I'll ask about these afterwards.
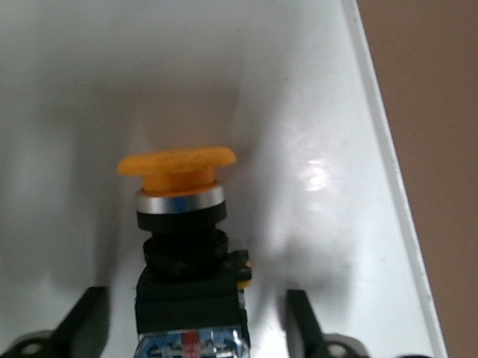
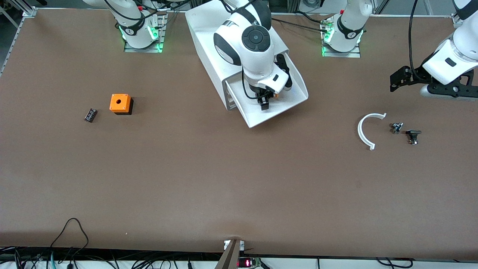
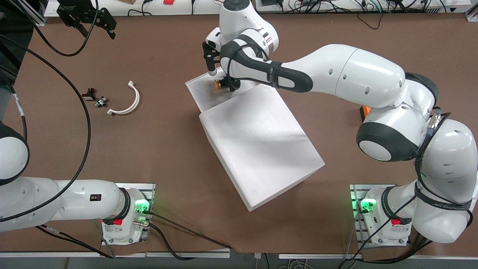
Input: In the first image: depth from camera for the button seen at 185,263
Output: around 0.130 meters
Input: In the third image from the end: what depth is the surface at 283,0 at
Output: around 0.152 meters
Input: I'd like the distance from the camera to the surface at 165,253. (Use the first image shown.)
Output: around 0.131 meters
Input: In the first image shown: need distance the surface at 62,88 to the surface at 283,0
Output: around 0.092 meters
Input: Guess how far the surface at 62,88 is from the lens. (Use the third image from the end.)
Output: around 0.156 meters
